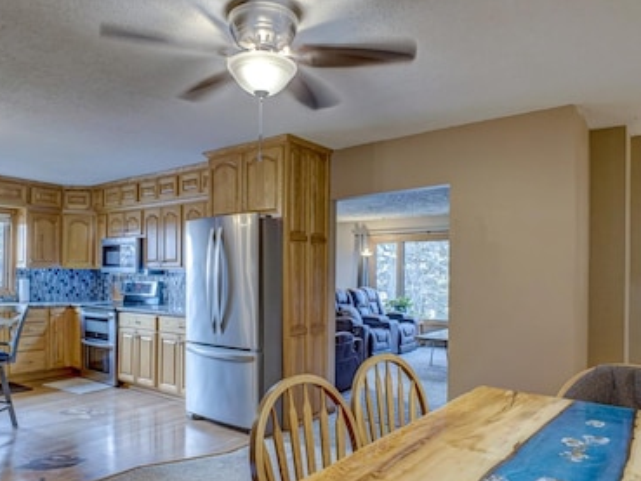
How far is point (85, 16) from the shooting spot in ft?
7.12

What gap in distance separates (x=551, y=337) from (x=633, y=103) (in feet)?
5.17

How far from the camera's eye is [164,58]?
8.38 ft

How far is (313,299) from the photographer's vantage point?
4.25 m

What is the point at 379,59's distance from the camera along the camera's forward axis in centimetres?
217

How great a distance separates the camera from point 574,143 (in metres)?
3.24

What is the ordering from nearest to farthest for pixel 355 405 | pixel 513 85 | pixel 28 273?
pixel 355 405 → pixel 513 85 → pixel 28 273

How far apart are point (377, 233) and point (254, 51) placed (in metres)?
7.89

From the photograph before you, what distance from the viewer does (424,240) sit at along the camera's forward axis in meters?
9.28

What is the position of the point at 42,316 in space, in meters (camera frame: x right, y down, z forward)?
(-3.24, 0.90, 5.61)

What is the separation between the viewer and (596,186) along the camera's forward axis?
12.3 ft

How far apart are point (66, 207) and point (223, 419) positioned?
3.81m

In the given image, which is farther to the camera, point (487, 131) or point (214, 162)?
point (214, 162)

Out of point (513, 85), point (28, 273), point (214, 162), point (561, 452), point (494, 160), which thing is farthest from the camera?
point (28, 273)

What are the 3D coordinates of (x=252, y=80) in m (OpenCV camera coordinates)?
(-0.28, -0.64, 2.07)

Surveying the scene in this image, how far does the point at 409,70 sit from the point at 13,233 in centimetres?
535

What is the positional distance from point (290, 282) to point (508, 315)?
1.65 meters

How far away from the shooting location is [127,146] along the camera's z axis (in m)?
4.33

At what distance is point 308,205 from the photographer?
4.21 meters

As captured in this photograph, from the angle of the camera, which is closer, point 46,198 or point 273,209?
point 273,209

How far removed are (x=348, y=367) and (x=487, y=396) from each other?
11.9 ft

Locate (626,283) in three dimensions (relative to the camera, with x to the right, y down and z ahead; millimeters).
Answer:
(2207, 327, 3617)

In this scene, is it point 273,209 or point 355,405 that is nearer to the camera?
point 355,405
